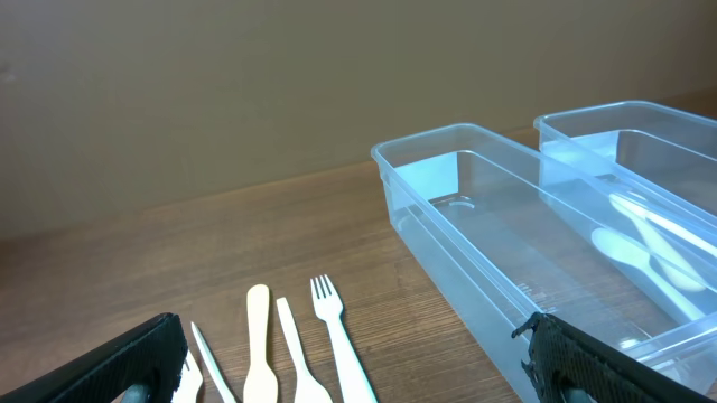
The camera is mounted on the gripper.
- Move the container at (504,216), not the camera: which way, horizontally, gets it centred in the image?
1. left 2. right
- 1.
- In the direction the gripper is pointing, would moving 20 inches leave the fingertips short of the container at (504,216)?
1. No 2. Yes
- 1.
- Taking the container at (504,216) as the reference point, is the white plastic utensil at (309,385) to the right or to the left in the picture?
1. left 2. right
- 1.
- To bring the container at (504,216) to the white plastic fork at (327,300), is the motion to the right or to the left in the image?
1. left 2. right
- 1.
- With respect to the container at (504,216), where is the white plastic utensil at (309,385) in depth from the camera: closer or farther?
1. farther 2. closer
- 2.
- Image-space vertical direction of the container at (504,216) relative to the white plastic utensil at (309,385): up or down?
1. down 2. up
- 2.
- If the white plastic fork at (327,300) were slid to the container at (504,216), which way would it move in the image, down or up?
1. up 2. down
- 1.
- Is 11 inches forward too short, in the sense that the gripper's fingertips would stop short of the white plastic fork at (327,300)?
1. Yes 2. No
- 2.
